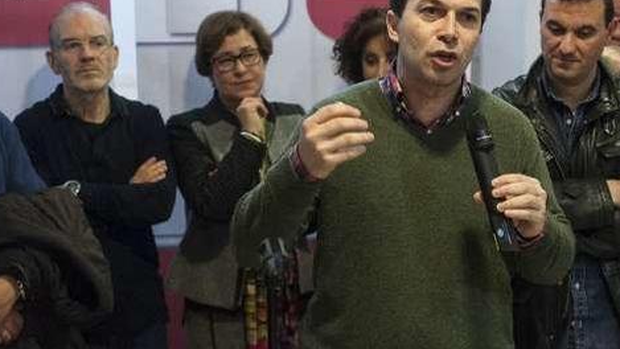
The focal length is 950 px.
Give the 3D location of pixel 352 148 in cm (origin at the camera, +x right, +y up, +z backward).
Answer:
(7, 4, -151)

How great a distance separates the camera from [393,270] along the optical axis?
1663mm

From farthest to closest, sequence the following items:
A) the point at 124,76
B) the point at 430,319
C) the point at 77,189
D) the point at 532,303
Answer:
the point at 124,76
the point at 77,189
the point at 532,303
the point at 430,319

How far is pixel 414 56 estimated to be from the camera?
1662 mm

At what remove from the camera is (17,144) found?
96.2 inches

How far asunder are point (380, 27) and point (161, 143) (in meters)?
0.70

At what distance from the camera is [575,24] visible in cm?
212

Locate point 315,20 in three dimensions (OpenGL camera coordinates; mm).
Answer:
(19, 490, -3035)

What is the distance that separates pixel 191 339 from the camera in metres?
2.71

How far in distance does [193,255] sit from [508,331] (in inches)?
43.7

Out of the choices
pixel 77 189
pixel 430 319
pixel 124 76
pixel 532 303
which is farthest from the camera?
pixel 124 76

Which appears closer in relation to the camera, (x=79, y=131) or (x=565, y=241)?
(x=565, y=241)

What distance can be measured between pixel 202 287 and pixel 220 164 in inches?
14.4

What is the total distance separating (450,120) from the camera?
1.71 metres

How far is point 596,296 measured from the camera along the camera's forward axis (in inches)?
84.3

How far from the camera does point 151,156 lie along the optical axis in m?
2.63

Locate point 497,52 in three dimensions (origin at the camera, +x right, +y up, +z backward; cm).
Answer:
(127, 83, -635)

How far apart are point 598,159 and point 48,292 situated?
135 centimetres

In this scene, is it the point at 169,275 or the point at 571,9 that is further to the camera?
the point at 169,275

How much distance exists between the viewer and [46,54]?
9.24 ft

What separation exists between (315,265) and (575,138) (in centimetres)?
77

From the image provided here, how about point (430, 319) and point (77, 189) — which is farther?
point (77, 189)

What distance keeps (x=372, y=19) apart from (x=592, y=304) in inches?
42.4
